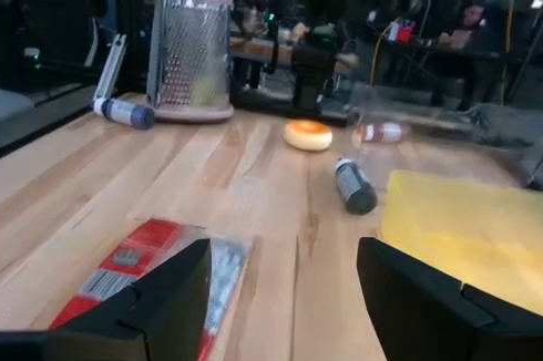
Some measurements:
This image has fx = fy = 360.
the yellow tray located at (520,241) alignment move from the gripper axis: 28.5cm right, then 13.5cm down
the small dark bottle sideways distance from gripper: 10.1cm right
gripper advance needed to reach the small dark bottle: 29.4cm
